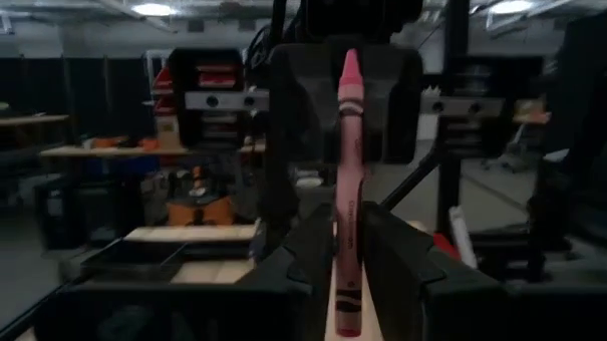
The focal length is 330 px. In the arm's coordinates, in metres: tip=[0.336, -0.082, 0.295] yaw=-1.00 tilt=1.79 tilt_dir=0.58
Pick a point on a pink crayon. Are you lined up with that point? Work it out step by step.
Pink crayon: pixel (351, 172)
Spot straight below the gripper: (353, 219)
Offset right in the image ~ -0.001 m
Offset up in the image ~ -0.004 m
Image right, in the arm's axes = (cos(yaw), sin(yaw)) = (cos(-1.00), sin(-1.00)) = (0.540, -0.841)
Image up, in the arm's axes = (-sin(yaw), cos(yaw)) = (0.841, 0.540)
Move = offset right * image right + offset up * image up = -0.001 * (0.540, -0.841) + (-0.004) * (0.841, 0.540) = (-0.004, -0.001) m
Target = tip + move = (0.336, -0.082) + (-0.004, -0.001) = (0.332, -0.083) m
Length of the move = sqrt((-0.004)**2 + (-0.001)**2) = 0.004 m
Lined up (within 0.02 m)? 0.004 < 0.02, so yes
